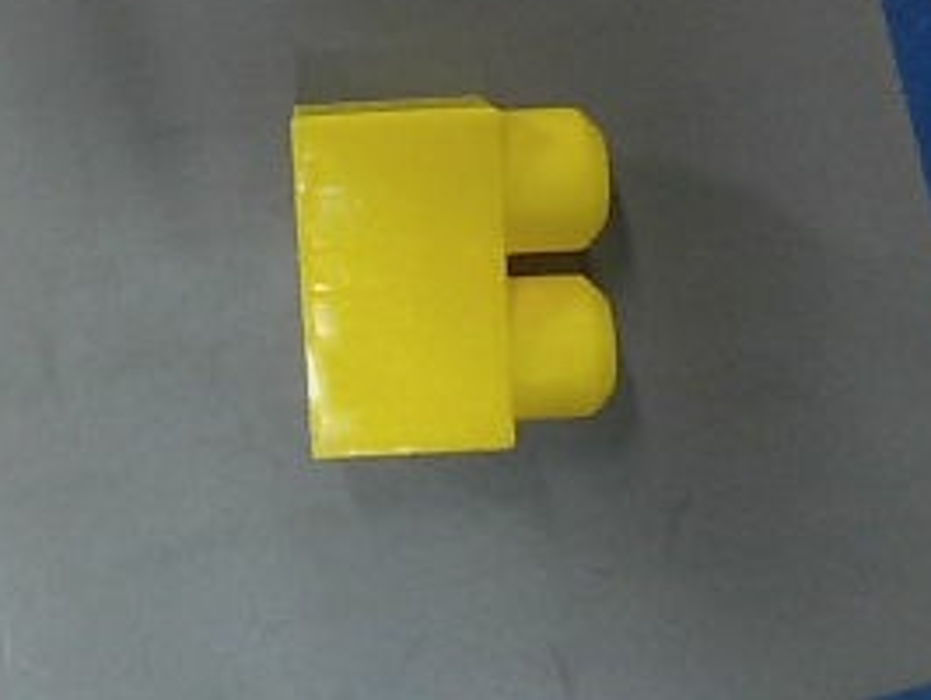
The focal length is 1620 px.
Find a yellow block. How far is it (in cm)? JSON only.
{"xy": [439, 348], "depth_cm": 29.5}
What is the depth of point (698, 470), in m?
0.327
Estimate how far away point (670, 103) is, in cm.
31.7
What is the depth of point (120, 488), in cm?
33.2
